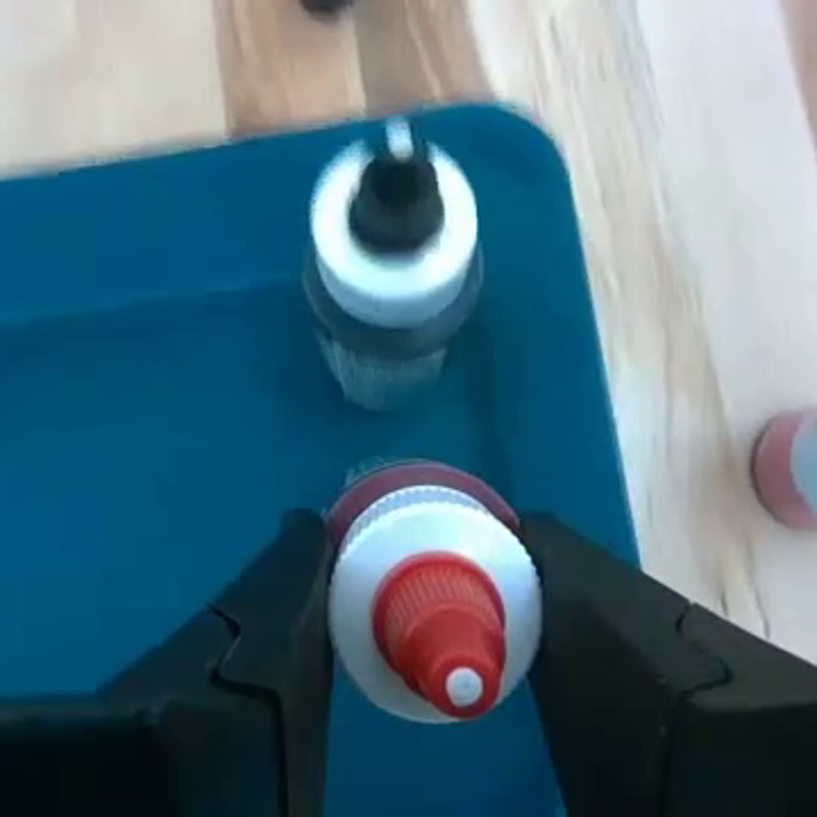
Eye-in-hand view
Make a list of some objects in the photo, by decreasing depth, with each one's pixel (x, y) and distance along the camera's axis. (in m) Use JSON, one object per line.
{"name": "black plastic part", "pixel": [409, 343], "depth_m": 0.135}
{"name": "bottle with black cap", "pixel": [396, 273], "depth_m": 0.117}
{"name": "black plastic part", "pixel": [398, 205], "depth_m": 0.111}
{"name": "red bottle with white cap", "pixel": [434, 593], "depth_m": 0.081}

